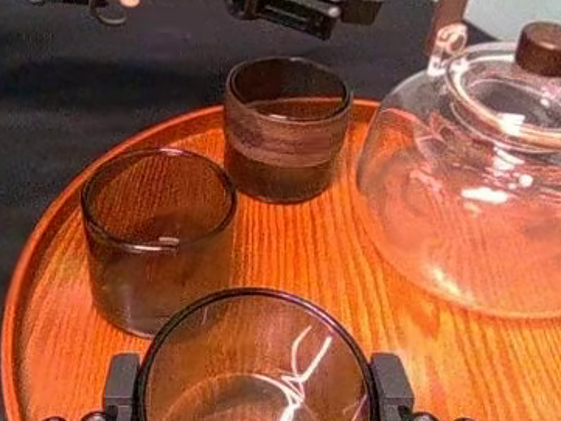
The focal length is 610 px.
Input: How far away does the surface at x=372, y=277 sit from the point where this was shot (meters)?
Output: 0.319 m.
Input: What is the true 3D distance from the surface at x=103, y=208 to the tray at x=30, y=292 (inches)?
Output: 2.1 in.
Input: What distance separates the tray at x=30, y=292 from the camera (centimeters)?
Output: 28.6 cm.
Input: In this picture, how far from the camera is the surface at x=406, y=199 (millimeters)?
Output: 297 mm.
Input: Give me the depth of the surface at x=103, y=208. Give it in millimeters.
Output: 287 mm.
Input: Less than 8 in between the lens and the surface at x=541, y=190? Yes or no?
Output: No.
